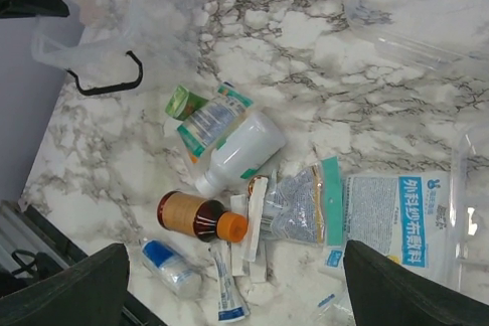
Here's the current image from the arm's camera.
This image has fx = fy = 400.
(1) If this photo were turned upside down, which would then appear lower in it: the white bottle at (254, 142) or the orange cap at (233, 224)?
[A] the white bottle [B] the orange cap
Solution: A
(2) After a quarter turn clockwise of the image, which of the brown bottle at (193, 215) or the white bottle at (254, 142) lies closer to the left edge?
[A] the white bottle [B] the brown bottle
Solution: B
